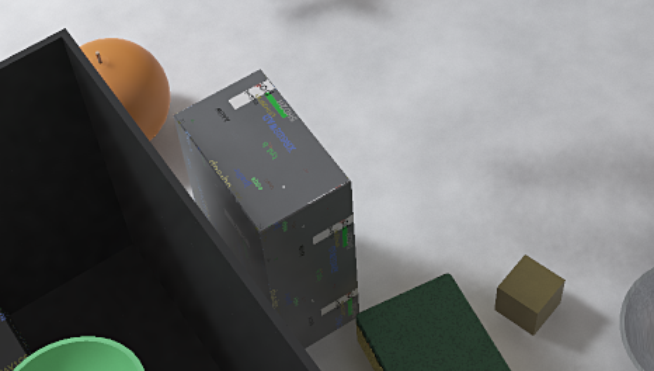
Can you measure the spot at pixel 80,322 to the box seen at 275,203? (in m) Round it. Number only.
0.21

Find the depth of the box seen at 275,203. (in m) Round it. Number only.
0.68

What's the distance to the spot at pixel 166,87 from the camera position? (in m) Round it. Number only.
0.88

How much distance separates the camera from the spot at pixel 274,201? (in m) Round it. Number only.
0.68

